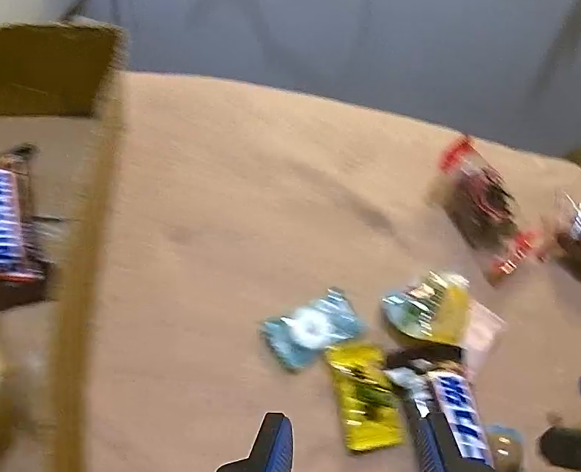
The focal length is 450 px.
What is the depth value of the spot at x=137, y=283? Tell me briefly.

The estimated depth of the spot at x=137, y=283 from the camera is 0.198 meters.

What is the depth value of the spot at x=566, y=141? Tell me briefly.

The estimated depth of the spot at x=566, y=141 from the camera is 0.795 meters.

What is the depth value of the spot at x=535, y=328? Tell me briefly.

The estimated depth of the spot at x=535, y=328 from the camera is 0.233 meters.

What is the depth value of the spot at x=218, y=171? Tell me briefly.

The estimated depth of the spot at x=218, y=171 from the camera is 0.242 meters.

What is the depth value of the spot at x=212, y=11? Tell me briefly.

The estimated depth of the spot at x=212, y=11 from the camera is 0.625 meters.

What is the depth value of the spot at x=339, y=288? Tell me briefly.

The estimated depth of the spot at x=339, y=288 from the camera is 0.219 meters.

what's the real distance the spot at x=566, y=141 to the spot at x=339, y=288
Tell me briefly.

The spot at x=339, y=288 lies at a distance from the spot at x=566, y=141 of about 0.825 meters.

